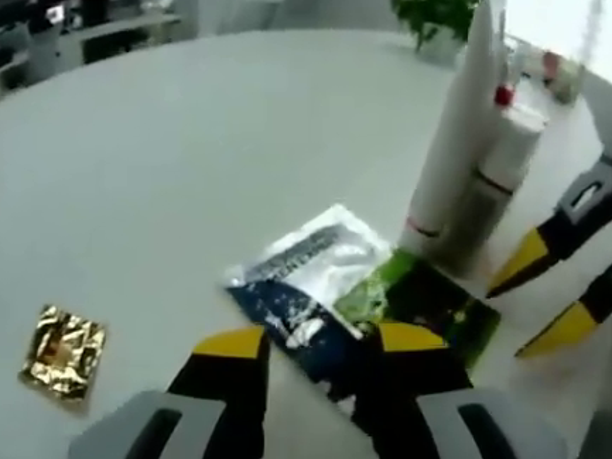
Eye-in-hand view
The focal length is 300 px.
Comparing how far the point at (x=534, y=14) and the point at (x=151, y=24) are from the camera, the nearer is the point at (x=534, y=14).
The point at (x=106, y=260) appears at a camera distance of 0.19 m.
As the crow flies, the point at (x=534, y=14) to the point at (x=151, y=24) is 2.91 m.
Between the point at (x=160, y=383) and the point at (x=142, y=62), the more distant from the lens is the point at (x=142, y=62).
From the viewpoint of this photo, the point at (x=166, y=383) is 0.14 m away.
